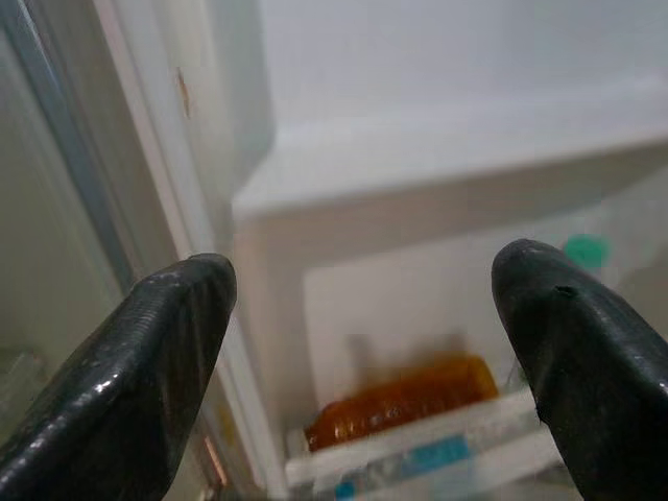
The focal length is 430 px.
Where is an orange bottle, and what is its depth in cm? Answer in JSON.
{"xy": [457, 381], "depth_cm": 40.3}
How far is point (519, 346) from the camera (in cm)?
8.8
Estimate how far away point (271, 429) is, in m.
0.301
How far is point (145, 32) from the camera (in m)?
0.159
